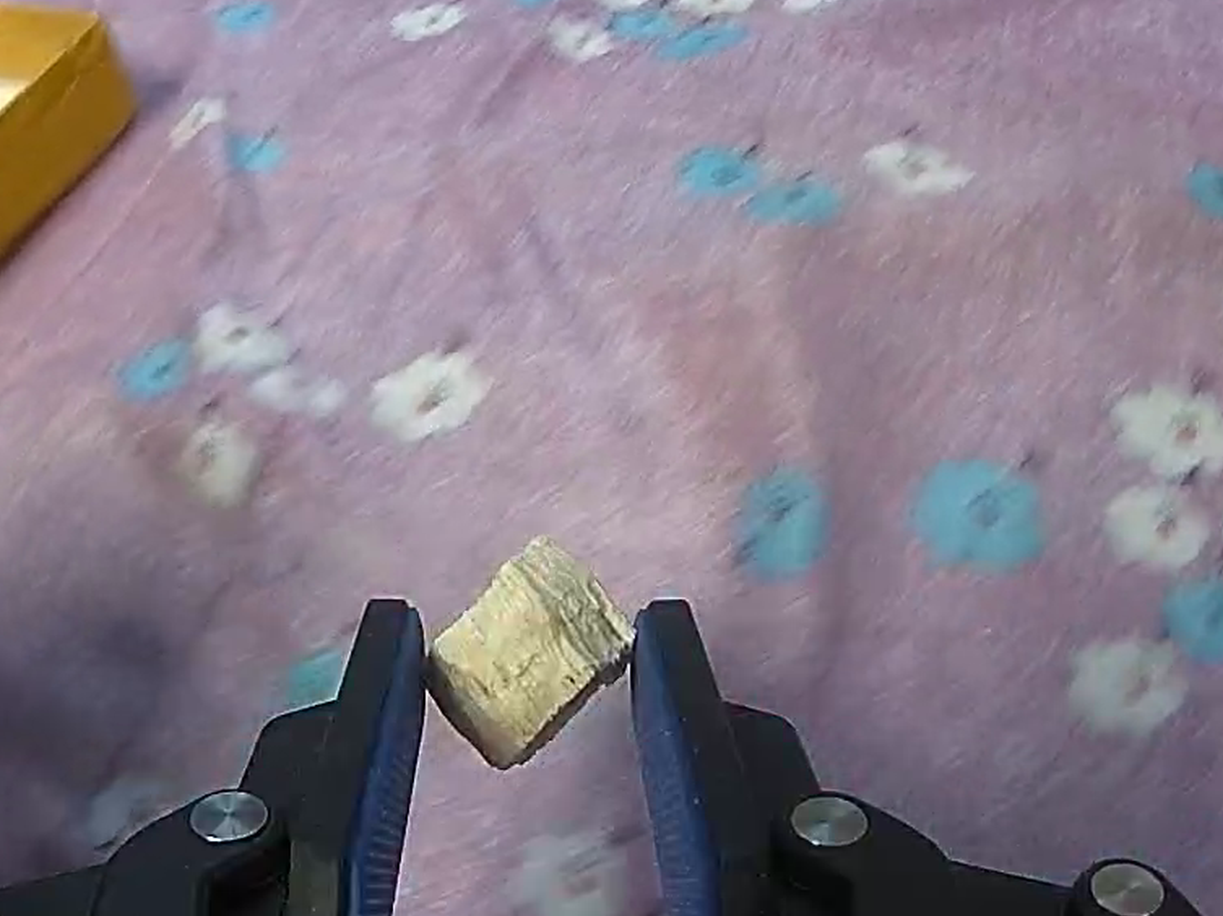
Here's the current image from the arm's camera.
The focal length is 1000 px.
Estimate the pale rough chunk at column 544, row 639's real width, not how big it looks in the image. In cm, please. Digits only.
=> 2.4
